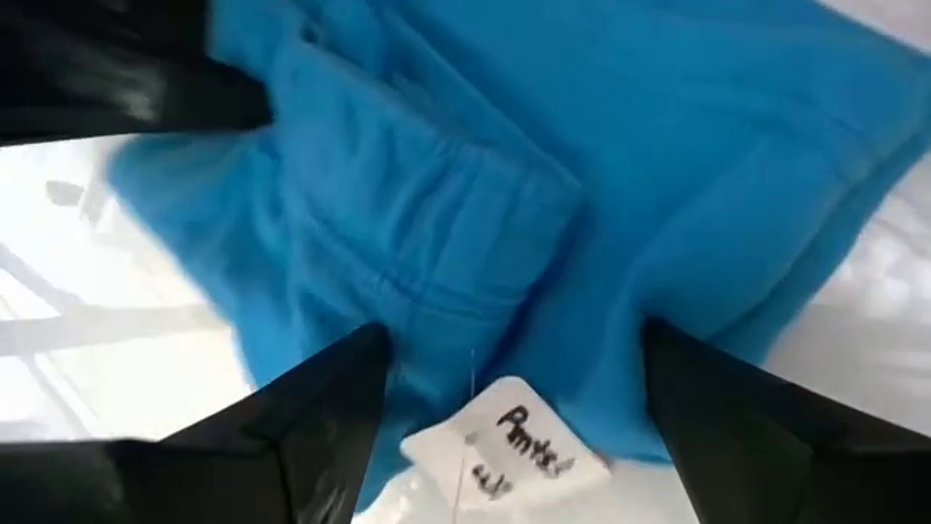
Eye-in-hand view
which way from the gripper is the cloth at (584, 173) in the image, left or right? right
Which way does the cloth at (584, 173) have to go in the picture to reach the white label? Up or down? down
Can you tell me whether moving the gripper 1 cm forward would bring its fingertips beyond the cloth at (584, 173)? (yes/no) No
